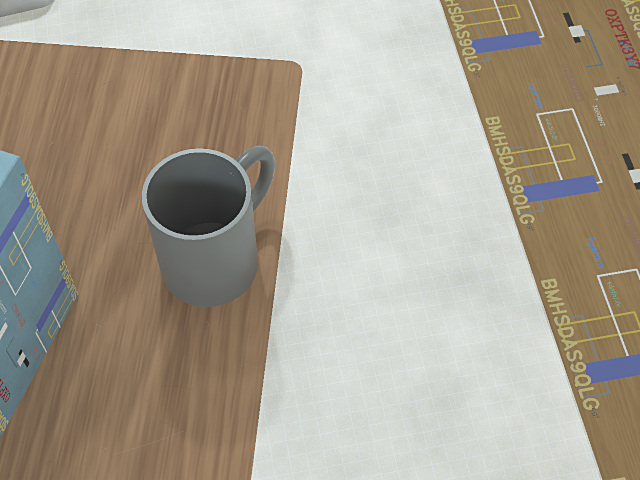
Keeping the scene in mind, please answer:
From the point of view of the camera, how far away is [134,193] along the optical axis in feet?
2.437

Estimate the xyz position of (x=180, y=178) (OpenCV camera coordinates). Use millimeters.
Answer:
(-92, -40, 671)

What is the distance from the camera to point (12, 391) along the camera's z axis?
644 mm

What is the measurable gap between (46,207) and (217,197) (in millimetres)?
134

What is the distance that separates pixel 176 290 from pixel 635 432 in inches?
43.51

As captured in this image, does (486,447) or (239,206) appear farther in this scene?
(239,206)

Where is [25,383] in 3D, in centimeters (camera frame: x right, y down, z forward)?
(-19.0, 9.3, 65.9)

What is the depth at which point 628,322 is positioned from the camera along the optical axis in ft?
5.524

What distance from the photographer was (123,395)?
2.174ft

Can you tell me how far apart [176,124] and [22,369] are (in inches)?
8.91

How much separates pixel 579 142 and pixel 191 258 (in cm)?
136.4

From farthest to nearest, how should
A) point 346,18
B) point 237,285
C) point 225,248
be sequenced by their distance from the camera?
1. point 346,18
2. point 237,285
3. point 225,248

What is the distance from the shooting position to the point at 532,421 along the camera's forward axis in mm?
655

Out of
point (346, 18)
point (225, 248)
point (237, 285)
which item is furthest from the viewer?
point (346, 18)

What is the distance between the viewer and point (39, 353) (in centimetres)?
66.6

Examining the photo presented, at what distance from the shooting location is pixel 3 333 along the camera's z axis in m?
0.607

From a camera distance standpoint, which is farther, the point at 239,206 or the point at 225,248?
the point at 239,206

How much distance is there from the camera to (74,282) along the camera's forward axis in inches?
27.76

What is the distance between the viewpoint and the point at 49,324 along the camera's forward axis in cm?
66.8

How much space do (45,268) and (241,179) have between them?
0.134 m

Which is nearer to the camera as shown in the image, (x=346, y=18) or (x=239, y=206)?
(x=239, y=206)

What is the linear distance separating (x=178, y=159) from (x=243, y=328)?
123mm

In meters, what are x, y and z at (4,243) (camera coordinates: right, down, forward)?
(-0.177, 0.002, 0.574)
